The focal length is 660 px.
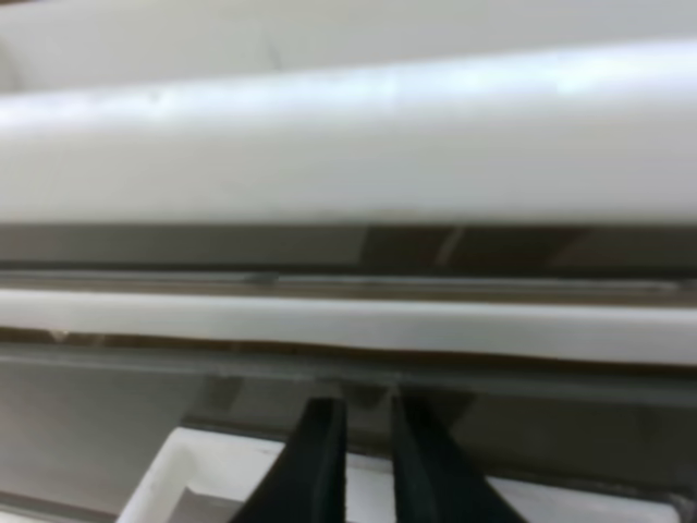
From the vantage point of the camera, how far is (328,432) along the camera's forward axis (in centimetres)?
10.1

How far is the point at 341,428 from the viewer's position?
4.11 inches

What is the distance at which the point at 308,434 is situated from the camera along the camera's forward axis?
0.100 meters

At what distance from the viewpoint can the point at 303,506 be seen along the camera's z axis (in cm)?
8.2

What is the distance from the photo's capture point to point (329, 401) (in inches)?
4.45
